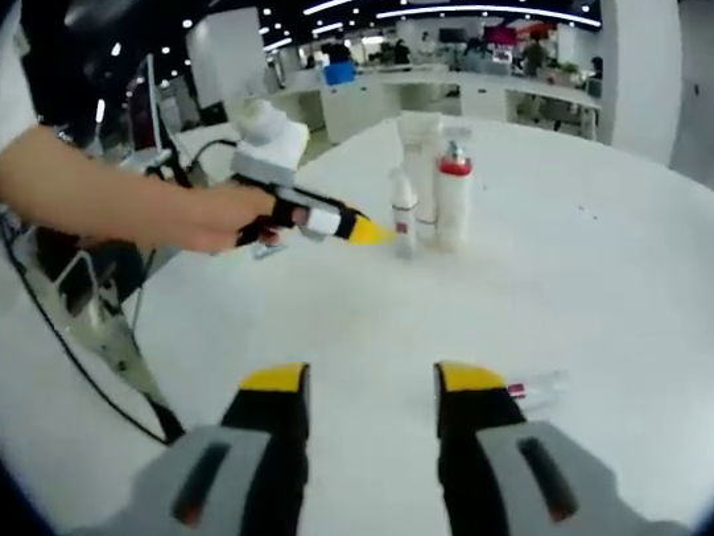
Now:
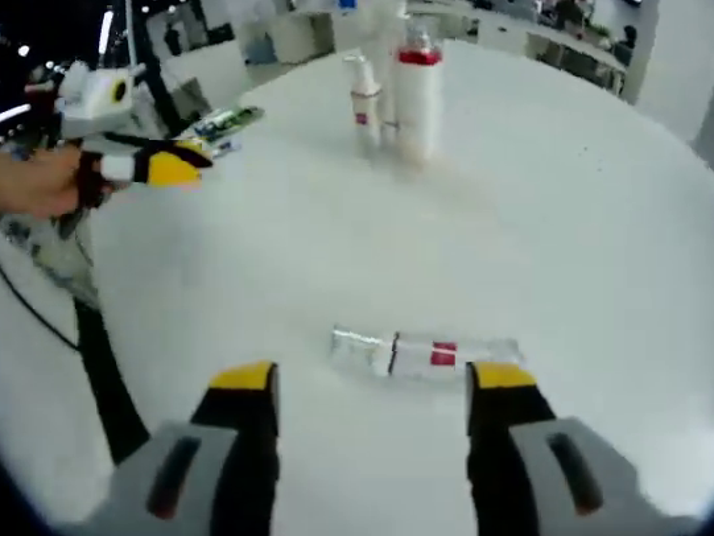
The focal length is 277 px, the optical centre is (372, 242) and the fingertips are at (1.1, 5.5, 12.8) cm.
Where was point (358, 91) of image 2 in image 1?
[398, 205]
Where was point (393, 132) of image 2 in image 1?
[431, 231]
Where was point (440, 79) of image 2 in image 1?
[471, 184]
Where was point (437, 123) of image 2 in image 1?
[469, 219]
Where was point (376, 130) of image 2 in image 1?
[414, 235]
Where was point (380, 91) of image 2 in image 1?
[418, 201]
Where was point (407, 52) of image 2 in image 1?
[445, 164]
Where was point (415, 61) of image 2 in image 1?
[452, 172]
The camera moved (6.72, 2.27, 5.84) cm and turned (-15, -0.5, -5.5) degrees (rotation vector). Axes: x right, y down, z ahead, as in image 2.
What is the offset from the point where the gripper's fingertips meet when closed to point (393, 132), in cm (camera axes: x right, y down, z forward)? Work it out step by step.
In image 1: (431, 231)
Lens distortion: small
With the camera's turn undone = (431, 231) rotated by (15, 0.5, 5.5) degrees = (441, 162)
Disparity in x = 441 − 393 = 48 px
Pixels from centre = 441 − 372 = 69 px
Depth = (focal length × move right − pixels from centre × move ahead) / disparity = (277 × 6.72 − 69 × 5.84) / 48 = (1861.44 − 402.96) / 48 = 1458.48 / 48 = 30.4 cm
Right of the camera ≈ 2.5 cm
Down from the camera ≈ -12.8 cm
Offset = (right, down, depth) − fingertips = (2.5, -12.8, 30.4) − (1.1, 5.5, 12.8) = (1.4, -18.3, 17.6) cm
If I closed now, would that point be between the fingertips? no
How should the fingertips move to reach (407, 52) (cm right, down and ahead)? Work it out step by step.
In image 1: (445, 164)
Lens distortion: significant, but it mostly cancels in the depth
With the camera's turn undone = (445, 164) rotated by (15, 0.5, 5.5) degrees = (468, 86)
Disparity in x = 468 − 407 = 61 px
Pixels from centre = 468 − 372 = 96 px
Depth = (focal length × move right − pixels from centre × move ahead) / disparity = (277 × 6.72 − 96 × 5.84) / 61 = (1861.44 − 560.64) / 61 = 1300.8 / 61 = 21.3 cm
Right of the camera ≈ 3.3 cm
Down from the camera ≈ -17.8 cm
Offset = (right, down, depth) − fingertips = (3.3, -17.8, 21.3) − (1.1, 5.5, 12.8) = (2.2, -23.3, 8.5) cm
If I closed now, would that point be between the fingertips? no
